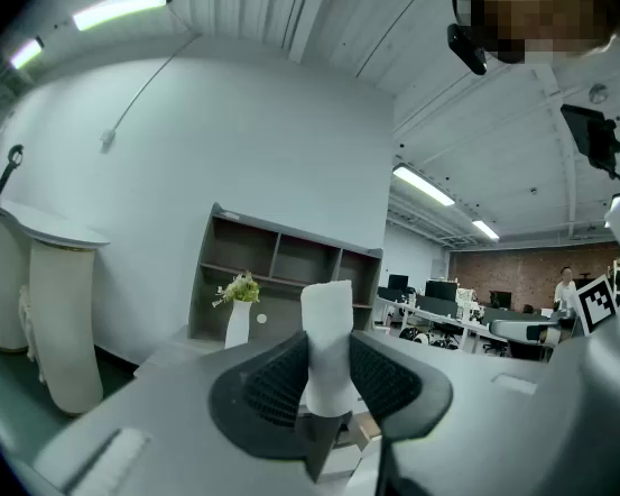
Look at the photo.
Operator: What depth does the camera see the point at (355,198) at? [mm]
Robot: 999 mm
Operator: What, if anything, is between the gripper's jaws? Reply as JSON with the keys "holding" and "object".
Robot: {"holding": true, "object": "white cylindrical object"}
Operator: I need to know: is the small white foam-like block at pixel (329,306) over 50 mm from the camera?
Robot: yes
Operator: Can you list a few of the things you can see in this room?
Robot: Shelf, flowers, desks, monitors, ceiling lights, a person
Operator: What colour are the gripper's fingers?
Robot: Black
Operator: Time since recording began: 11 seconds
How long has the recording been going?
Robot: 11 seconds
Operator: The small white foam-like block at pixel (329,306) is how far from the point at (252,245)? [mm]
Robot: 768 mm
